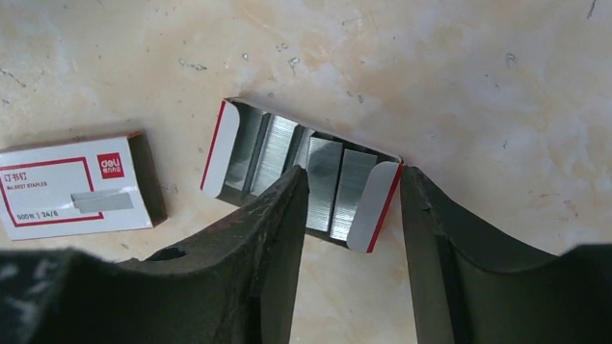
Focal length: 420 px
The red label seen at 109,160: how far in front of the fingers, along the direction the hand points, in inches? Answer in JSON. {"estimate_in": 0.4}
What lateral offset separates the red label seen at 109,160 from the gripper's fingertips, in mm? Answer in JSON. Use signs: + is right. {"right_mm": -96}
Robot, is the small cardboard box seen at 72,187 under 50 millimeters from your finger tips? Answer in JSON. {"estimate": false}
